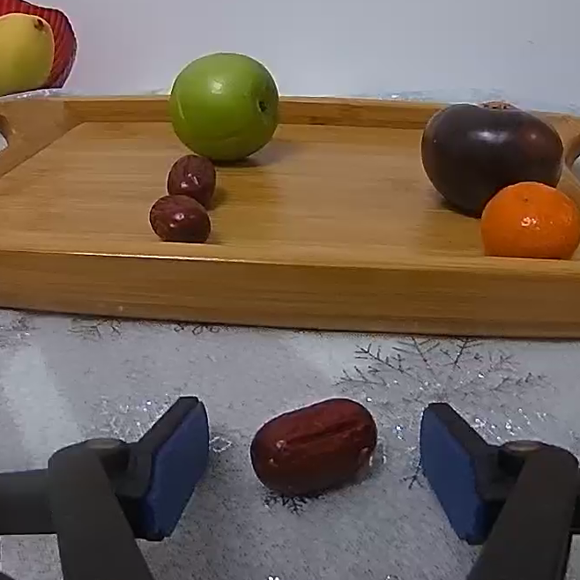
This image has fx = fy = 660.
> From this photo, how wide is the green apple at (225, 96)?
5.6 cm.
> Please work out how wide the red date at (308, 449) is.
2.1 cm.
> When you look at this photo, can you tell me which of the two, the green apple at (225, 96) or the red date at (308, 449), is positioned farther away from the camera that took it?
The green apple.
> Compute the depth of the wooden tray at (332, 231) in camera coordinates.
27.2 cm.
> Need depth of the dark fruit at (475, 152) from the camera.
27.2 cm.
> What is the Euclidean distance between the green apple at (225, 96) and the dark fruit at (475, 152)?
13.0 cm.
